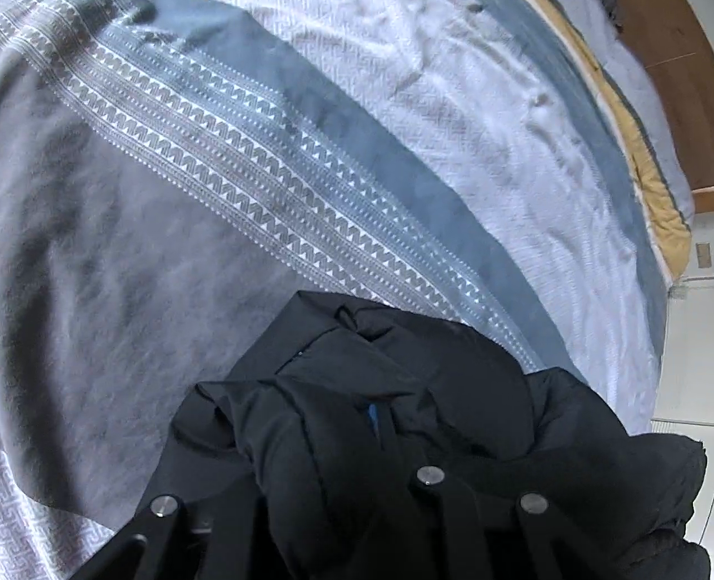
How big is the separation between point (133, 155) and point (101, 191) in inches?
0.84

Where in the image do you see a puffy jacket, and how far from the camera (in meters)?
[407,393], 0.129 meters

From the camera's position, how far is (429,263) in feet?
0.65

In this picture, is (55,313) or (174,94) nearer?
(55,313)

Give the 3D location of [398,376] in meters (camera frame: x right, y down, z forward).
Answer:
(0.016, 0.034, 0.131)

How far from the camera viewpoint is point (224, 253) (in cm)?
13.8

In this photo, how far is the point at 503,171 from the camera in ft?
0.83

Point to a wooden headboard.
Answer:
[684,59]

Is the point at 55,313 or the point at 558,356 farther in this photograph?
the point at 558,356

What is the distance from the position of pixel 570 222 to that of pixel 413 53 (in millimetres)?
242

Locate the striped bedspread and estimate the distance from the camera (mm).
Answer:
(184, 170), 131 mm

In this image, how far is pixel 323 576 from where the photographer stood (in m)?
0.06

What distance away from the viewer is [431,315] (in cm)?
19.6

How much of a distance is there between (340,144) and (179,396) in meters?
0.15

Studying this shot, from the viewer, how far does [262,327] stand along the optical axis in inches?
5.67

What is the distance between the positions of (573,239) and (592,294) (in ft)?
0.25

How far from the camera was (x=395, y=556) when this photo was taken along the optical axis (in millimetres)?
59

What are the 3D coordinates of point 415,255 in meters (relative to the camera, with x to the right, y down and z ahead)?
(0.033, -0.020, 0.193)

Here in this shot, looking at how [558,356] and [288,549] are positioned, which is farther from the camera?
[558,356]

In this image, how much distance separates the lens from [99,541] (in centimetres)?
8.7
